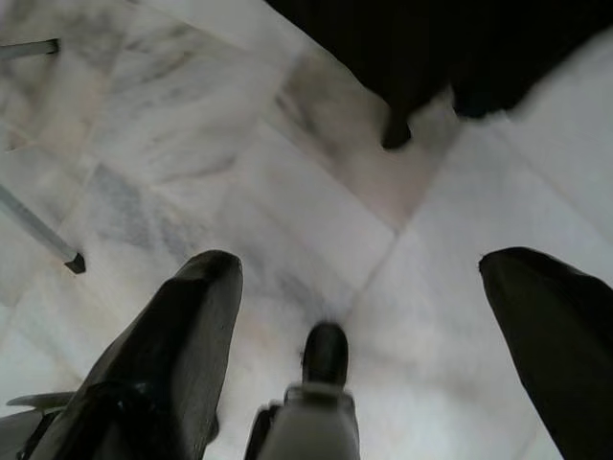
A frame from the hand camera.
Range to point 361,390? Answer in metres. 0.623 m, roughly.
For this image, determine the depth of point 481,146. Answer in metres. 0.625 m or so.
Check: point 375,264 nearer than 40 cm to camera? no
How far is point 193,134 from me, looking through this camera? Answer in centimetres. It's about 72.7 cm away.
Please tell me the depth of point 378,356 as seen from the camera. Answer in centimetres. About 62.2 cm from the camera.
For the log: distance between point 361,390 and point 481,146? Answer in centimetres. It comes to 44.0 cm.
